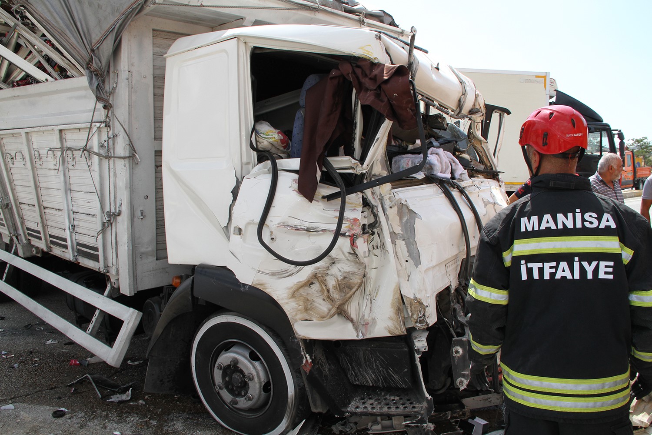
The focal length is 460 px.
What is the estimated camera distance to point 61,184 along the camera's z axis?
3896mm

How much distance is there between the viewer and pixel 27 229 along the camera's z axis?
4.73m

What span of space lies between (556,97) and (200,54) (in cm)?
1060

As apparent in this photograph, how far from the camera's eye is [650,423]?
99.3 inches

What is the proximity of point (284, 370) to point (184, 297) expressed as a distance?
0.82 meters

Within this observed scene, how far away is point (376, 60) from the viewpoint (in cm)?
221

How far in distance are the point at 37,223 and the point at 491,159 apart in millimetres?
4328

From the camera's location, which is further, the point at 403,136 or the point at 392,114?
the point at 403,136

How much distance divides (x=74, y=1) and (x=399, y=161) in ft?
7.78

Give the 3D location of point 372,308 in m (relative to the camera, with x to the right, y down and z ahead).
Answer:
(0.23, 0.45, 2.27)

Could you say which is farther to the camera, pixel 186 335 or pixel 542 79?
pixel 542 79

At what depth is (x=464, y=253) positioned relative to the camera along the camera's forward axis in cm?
289

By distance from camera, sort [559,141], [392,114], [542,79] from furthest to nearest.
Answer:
[542,79]
[392,114]
[559,141]

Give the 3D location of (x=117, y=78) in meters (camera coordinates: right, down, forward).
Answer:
(-1.42, -0.94, 3.14)

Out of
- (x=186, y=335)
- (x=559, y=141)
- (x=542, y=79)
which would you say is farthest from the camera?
(x=542, y=79)

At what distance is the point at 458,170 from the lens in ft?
11.0

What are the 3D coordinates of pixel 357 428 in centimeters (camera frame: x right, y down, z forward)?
(18, 122, 267)

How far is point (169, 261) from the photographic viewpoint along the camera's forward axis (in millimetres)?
3066

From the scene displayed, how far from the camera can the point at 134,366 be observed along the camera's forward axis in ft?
13.4

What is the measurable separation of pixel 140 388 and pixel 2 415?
2.95ft

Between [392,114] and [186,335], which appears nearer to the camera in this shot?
[392,114]

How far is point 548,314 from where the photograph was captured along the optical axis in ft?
5.23

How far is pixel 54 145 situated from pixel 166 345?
6.73ft
